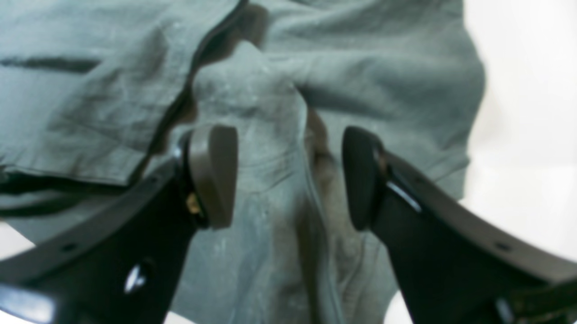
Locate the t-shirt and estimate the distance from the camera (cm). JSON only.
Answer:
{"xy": [266, 112], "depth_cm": 15.3}

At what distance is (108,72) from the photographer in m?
0.17

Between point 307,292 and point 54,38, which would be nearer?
point 307,292

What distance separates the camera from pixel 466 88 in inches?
5.59

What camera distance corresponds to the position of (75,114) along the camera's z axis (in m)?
0.17

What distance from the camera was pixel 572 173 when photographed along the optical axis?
147 mm

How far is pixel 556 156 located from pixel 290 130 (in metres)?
0.16

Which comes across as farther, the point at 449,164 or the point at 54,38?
the point at 54,38

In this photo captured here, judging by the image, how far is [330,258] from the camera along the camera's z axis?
13.5 cm

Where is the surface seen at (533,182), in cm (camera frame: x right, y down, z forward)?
(14.9, 1.3, 14.9)

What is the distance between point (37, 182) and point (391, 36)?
28.3cm

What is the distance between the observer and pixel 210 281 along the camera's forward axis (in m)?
0.17

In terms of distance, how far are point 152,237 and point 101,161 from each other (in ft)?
0.48

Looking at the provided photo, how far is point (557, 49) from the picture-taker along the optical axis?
0.514ft

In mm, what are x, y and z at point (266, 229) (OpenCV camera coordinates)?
(-13, 38, 138)

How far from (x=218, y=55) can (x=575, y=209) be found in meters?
0.25

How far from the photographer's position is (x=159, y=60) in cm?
17.5
